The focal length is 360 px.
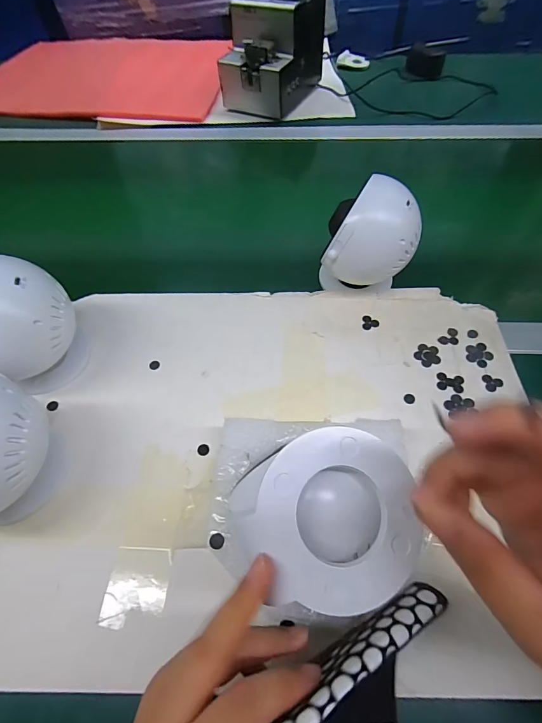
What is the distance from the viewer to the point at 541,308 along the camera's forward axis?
1627 millimetres

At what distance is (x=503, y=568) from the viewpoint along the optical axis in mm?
135

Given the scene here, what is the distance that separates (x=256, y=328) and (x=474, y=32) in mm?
1100

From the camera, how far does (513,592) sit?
0.435 feet

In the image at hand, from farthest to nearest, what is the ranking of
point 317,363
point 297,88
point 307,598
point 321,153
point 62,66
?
point 321,153, point 62,66, point 297,88, point 317,363, point 307,598

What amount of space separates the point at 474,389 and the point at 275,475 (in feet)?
0.847

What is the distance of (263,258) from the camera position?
4.193 ft

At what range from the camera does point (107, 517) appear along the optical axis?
0.305 m

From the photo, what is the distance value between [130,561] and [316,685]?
181 mm

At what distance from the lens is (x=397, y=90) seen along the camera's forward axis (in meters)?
0.683

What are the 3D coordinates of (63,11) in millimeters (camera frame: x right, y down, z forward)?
(-493, -834, 854)

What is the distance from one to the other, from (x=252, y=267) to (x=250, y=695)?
1.243m

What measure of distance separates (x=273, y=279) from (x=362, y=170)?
46.2 centimetres

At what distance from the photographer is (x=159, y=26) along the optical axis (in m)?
0.870

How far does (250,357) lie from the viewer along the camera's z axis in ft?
1.238

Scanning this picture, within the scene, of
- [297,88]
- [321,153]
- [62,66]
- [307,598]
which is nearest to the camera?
[307,598]

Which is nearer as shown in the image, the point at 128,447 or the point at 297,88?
the point at 128,447

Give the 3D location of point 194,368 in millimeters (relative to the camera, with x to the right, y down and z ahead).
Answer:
(-78, 6, 372)

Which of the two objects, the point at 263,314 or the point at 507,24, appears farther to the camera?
the point at 507,24

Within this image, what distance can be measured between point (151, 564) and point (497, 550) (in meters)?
0.243

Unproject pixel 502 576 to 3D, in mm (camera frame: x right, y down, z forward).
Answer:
(85, 79, 135)

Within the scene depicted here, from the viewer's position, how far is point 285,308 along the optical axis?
0.405 m

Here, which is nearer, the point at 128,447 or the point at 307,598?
the point at 307,598
